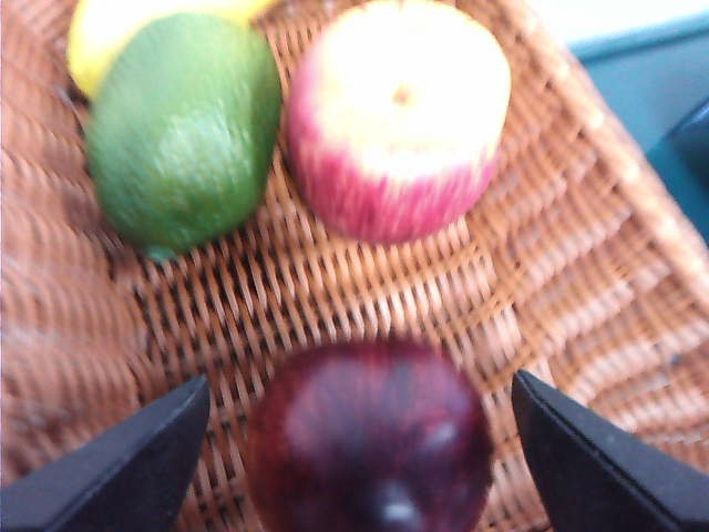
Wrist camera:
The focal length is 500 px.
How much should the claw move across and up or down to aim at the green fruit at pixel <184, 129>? left: 0.052 meters, up: 0.057 meters
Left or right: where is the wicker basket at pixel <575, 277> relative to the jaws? right
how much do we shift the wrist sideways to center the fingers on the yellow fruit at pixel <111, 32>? left: 0.086 meters
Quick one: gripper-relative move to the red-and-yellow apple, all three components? right: 0.009 meters, up: 0.061 meters, forward: 0.040 meters
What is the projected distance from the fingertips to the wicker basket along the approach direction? 0.055 meters
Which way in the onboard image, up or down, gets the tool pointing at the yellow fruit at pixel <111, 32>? up
